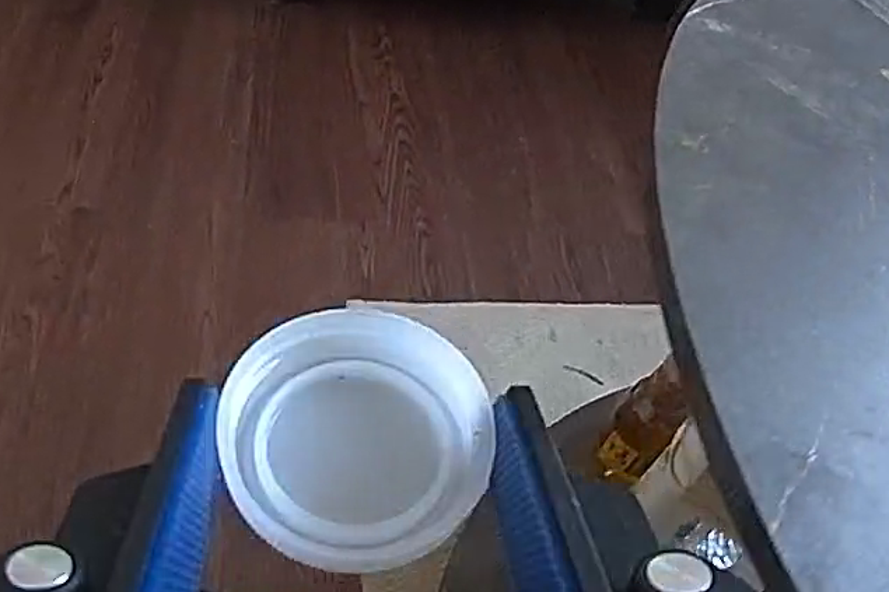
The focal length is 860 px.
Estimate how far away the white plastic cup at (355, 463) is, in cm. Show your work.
Actual size ≈ 4.0 cm
Endpoints: (355, 309), (355, 573)
Size in the image = 573 - 309 = 264 px
Depth = focal length × actual size / size in the image = 860 × 4.0 / 264 = 13.0 cm
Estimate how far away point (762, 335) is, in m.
0.201
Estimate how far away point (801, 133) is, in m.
0.263
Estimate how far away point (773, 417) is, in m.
0.183
